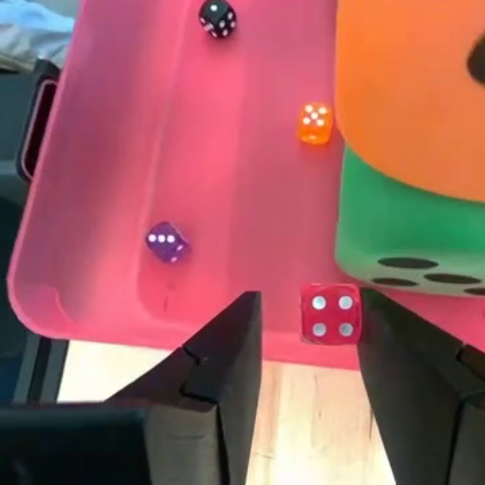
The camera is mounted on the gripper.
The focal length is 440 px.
Q1. Let me know if the small red die at (329, 301) or the tiny purple die at (165, 241) is nearer to the fingertips.
A1. the small red die

Q2. Robot, how far forward along the tool axis is the orange die at (318, 115) from your fingertips? (in millimeters) A rough figure will do.
A2. roughly 106 mm

Q3. How far should you strafe to line up with the orange die at (318, 115)? (in millimeters) A rough figure will do.
A3. 9 mm to the right

Q4. up or down in the cam view to aim at the orange die at (318, 115)
A4. up

